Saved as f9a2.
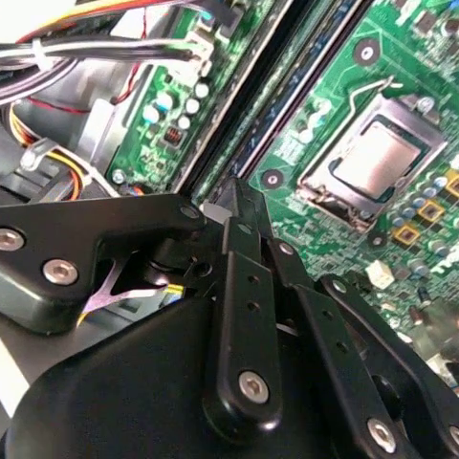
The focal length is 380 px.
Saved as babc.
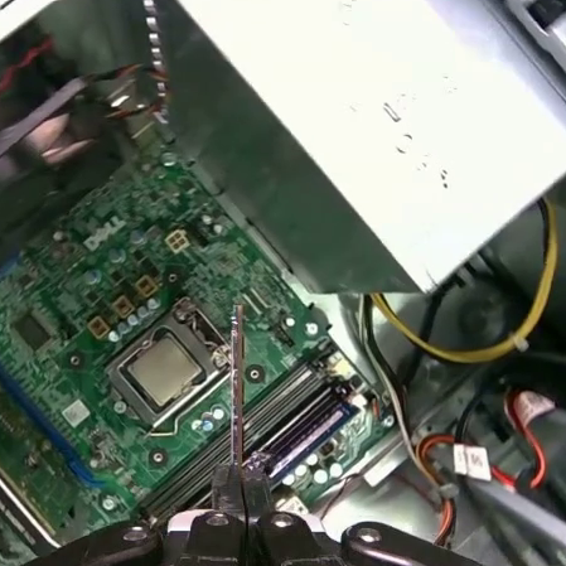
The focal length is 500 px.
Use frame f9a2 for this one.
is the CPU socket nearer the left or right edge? Right
